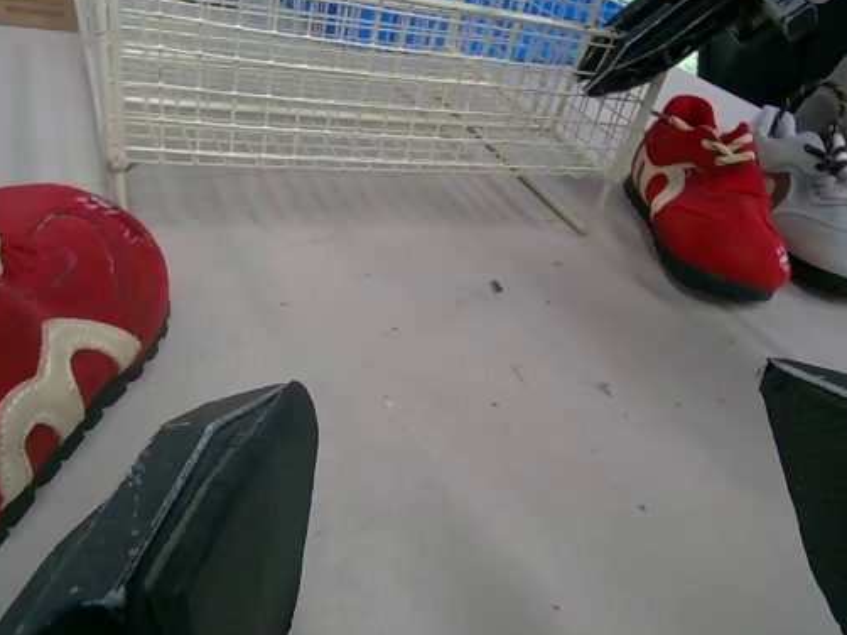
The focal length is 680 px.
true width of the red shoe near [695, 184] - 0.066 metres
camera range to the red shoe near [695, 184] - 0.382 metres
